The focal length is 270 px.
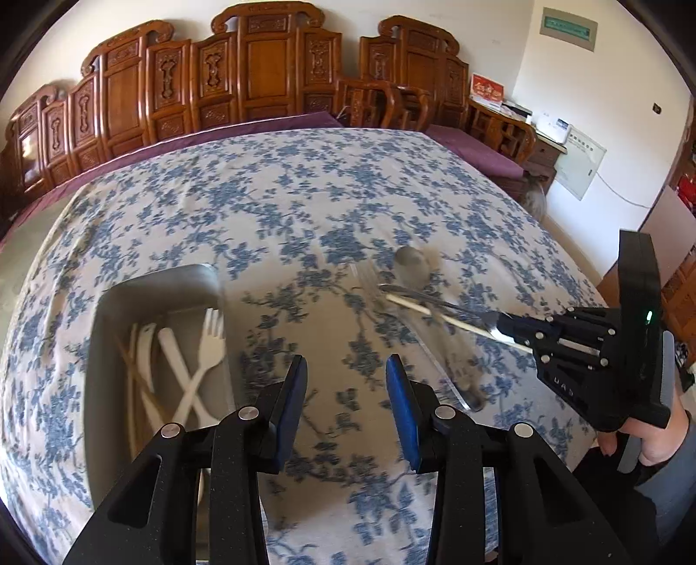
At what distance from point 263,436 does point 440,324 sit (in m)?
0.210

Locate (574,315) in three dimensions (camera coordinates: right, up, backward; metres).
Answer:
(0.202, -0.017, -0.174)

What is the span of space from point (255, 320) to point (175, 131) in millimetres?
1213

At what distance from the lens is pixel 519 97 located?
1.238 m

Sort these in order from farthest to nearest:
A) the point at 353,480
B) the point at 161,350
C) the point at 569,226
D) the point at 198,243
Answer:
the point at 569,226 > the point at 198,243 > the point at 161,350 > the point at 353,480

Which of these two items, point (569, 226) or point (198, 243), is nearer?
point (198, 243)

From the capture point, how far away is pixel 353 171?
430mm

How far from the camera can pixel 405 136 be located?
0.627 m

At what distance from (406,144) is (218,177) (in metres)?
0.445

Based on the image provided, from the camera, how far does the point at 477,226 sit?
1.223 feet

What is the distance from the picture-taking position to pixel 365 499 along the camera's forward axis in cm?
14.6

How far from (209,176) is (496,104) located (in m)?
1.809

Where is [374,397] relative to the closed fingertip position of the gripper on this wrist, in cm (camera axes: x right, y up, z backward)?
(2.1, -4.4, -6.7)

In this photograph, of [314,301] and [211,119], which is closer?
[314,301]

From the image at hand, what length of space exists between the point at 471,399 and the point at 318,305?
163 millimetres

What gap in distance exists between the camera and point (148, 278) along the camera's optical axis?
18.0 cm

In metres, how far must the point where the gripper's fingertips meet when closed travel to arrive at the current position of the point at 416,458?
0.073

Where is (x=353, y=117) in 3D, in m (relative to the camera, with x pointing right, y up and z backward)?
(0.025, 0.719, -0.909)

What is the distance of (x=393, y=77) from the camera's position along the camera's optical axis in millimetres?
1026

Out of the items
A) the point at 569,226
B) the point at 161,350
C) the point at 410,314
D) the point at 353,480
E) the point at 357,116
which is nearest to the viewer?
the point at 353,480

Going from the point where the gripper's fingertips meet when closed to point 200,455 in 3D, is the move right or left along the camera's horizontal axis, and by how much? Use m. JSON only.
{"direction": "left", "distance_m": 0.046}

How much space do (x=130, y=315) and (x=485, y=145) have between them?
4.970 feet

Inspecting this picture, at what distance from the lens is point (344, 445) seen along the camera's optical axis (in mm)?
171

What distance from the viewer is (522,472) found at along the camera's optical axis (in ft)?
0.147

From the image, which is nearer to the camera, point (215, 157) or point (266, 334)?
point (266, 334)

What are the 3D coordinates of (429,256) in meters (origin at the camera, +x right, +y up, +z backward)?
(0.099, 0.047, -0.309)

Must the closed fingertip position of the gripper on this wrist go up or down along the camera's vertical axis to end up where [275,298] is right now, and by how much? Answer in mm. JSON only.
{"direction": "up", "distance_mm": 32}
